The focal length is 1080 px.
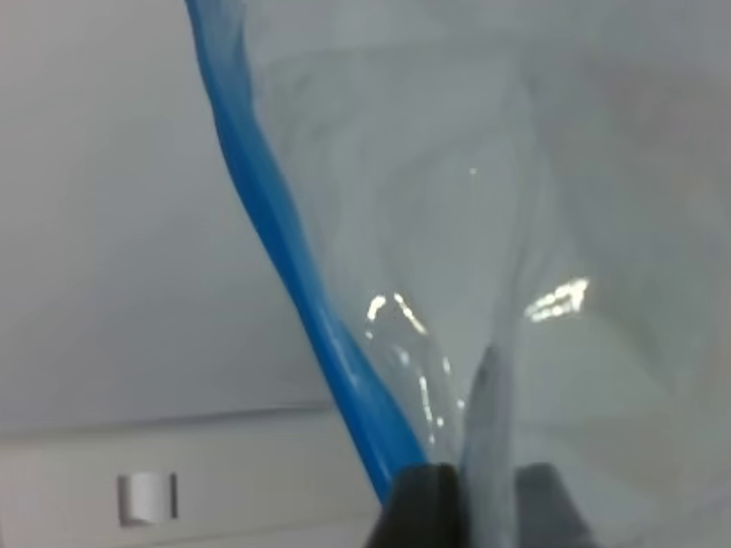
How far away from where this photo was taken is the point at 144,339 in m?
0.909

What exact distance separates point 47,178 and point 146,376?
21.3cm

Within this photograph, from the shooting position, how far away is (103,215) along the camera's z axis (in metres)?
0.827

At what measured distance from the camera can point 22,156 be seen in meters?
0.782

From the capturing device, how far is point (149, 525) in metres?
1.588

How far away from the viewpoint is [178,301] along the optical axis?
0.892 m

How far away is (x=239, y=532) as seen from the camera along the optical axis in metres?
1.614

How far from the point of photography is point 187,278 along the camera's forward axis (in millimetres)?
879

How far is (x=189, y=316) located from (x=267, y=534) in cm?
80.7

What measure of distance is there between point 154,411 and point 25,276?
0.182m

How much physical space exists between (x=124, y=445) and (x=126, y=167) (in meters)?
0.752

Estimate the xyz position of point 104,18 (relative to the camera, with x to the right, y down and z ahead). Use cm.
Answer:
(-17.1, -16.8, 72.9)

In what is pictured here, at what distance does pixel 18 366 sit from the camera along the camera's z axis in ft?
2.950

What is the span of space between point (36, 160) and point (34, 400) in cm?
23.8

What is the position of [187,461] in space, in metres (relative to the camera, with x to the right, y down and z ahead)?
(-0.244, 0.258, 1.514)

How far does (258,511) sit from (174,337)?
0.741 m

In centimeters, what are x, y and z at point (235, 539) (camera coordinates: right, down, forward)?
(-19.1, 39.4, 162.4)

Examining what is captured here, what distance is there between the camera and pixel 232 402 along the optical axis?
3.212ft
